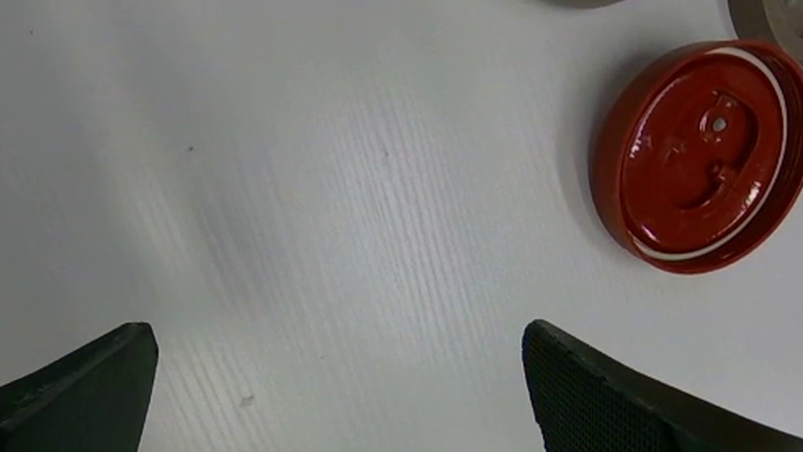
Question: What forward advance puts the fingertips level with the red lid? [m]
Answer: 0.171 m

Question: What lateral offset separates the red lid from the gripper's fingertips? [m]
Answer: 0.190 m right

